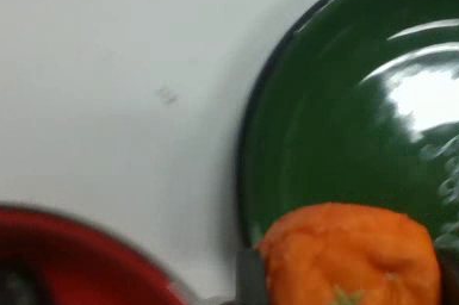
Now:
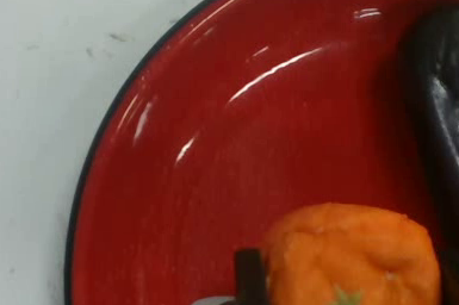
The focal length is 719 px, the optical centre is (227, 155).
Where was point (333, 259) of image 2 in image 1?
moved
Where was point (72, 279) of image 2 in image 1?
out of view
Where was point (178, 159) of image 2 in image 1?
out of view
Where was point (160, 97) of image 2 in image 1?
out of view
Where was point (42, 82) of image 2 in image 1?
out of view
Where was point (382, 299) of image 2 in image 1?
moved
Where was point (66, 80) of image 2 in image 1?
out of view
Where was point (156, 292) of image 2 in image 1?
out of view
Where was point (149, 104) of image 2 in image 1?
out of view
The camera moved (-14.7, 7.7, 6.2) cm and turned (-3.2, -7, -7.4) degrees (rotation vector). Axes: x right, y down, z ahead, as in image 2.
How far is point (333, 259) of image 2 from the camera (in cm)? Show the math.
In image 1: it moved, so can't triangulate
Depth by eye ≈ 16.8 cm
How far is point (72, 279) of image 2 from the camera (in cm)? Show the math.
In image 1: out of view, so can't triangulate
Depth by eye ≈ 25.7 cm
